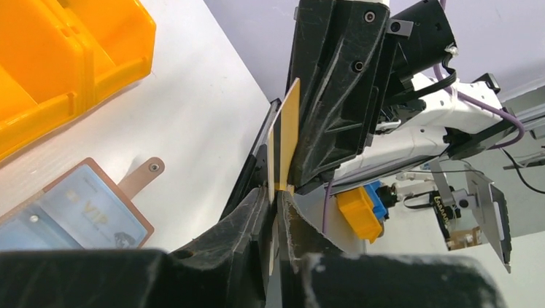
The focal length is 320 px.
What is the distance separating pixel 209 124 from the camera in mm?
530

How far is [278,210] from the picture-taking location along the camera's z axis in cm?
11.4

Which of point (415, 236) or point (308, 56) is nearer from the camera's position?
point (308, 56)

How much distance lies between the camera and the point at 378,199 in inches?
37.79

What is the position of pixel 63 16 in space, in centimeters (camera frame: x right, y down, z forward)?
(-17.1, -11.3, 26.6)

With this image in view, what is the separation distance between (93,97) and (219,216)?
0.234 meters

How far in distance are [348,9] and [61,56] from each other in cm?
23.4

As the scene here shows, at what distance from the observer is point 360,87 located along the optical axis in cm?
20.3

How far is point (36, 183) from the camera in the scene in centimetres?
27.4

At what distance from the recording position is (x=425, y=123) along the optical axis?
411 millimetres

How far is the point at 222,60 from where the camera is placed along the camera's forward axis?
652mm

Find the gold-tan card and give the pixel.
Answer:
(289, 134)

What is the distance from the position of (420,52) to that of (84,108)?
0.306 meters

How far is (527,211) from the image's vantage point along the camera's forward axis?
240.1 cm

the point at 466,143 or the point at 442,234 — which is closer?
the point at 466,143

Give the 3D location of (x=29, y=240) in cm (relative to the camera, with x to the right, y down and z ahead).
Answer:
(-19.2, 6.9, 25.4)

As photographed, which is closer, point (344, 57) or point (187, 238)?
point (344, 57)

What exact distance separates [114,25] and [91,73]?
0.371 feet
